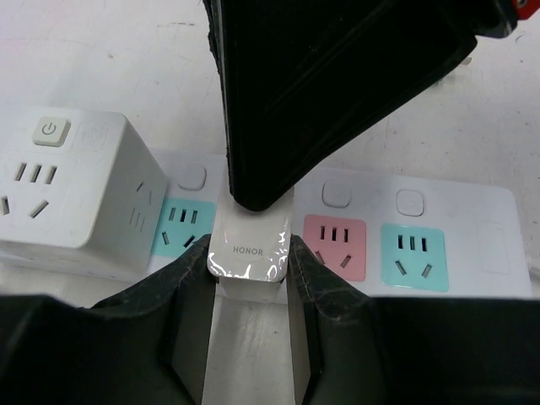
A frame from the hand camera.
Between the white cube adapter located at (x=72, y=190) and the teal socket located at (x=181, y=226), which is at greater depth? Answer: the teal socket
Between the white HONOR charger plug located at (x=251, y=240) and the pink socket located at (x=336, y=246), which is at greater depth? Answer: the pink socket
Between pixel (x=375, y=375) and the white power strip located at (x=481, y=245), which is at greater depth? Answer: the white power strip located at (x=481, y=245)
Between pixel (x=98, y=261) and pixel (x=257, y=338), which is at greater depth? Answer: pixel (x=257, y=338)
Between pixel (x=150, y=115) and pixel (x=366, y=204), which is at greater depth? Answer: pixel (x=150, y=115)
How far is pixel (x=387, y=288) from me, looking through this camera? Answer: 16.6 cm
